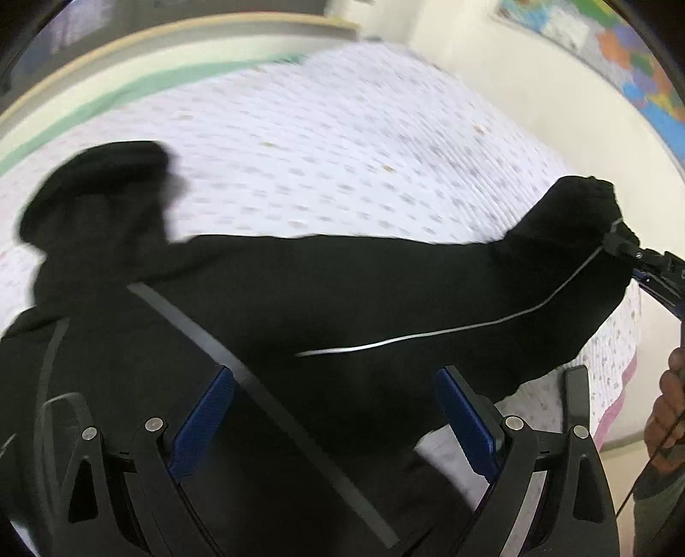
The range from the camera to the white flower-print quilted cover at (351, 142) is 414 mm.
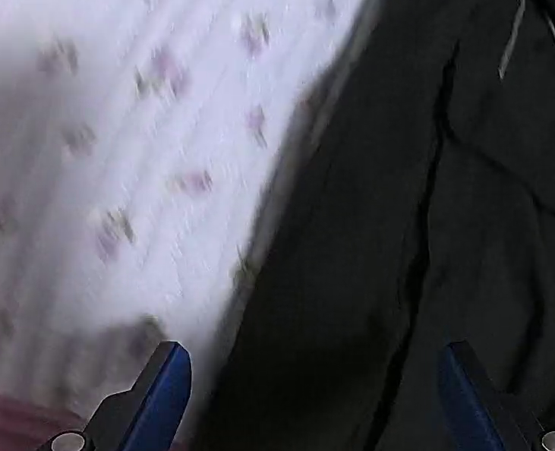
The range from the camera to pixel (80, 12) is 142 mm.
